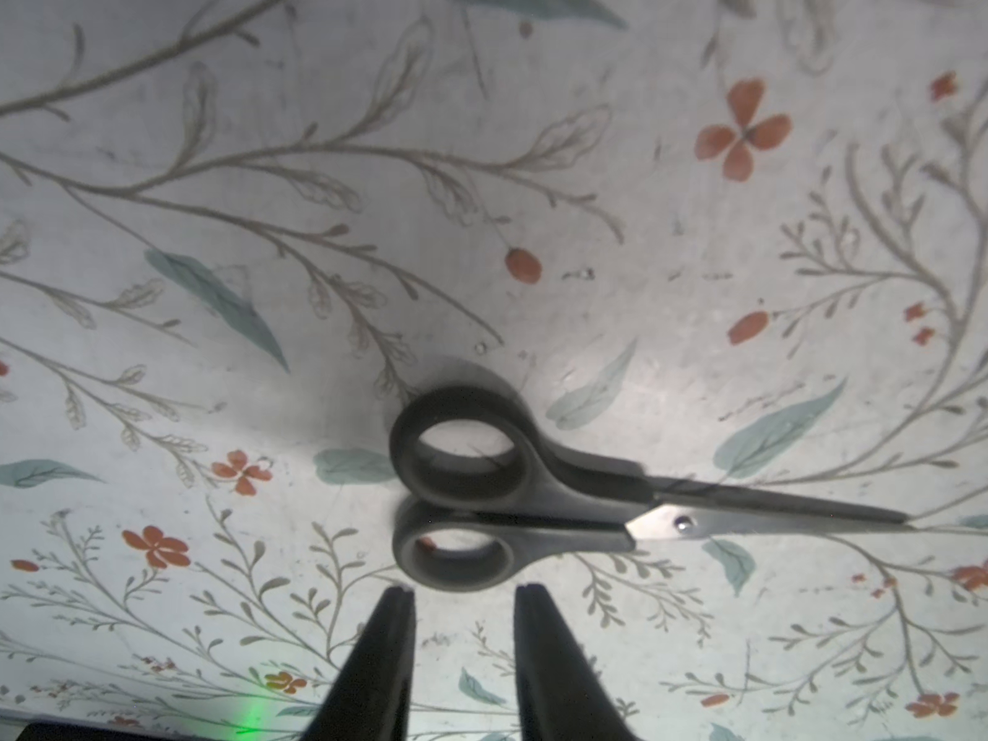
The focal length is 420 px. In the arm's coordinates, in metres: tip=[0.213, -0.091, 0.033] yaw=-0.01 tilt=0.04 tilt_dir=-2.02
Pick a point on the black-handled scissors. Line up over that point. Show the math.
Black-handled scissors: pixel (540, 504)
Going straight down, the gripper lands at: (460, 533)
Gap right in the picture ≈ 0.020 m
Gap up in the picture ≈ 0.010 m
Picture right, in the arm's axes = (cos(yaw), sin(yaw)) = (cos(-0.01), sin(-0.01)) = (1.000, -0.010)
Picture up, in the arm's axes = (-sin(yaw), cos(yaw)) = (0.010, 1.000)
Move = gap right × picture right + gap up × picture up = 0.020 × (1.000, -0.010) + 0.010 × (0.010, 1.000) = (0.020, 0.010) m
Goal = tip + move = (0.213, -0.091) + (0.020, 0.010) = (0.233, -0.081) m
Distance to move = √(0.020² + 0.010²) = 0.022 m
Lined up before moving (within 0.02 m)? 0.022 ≥ 0.02, so no
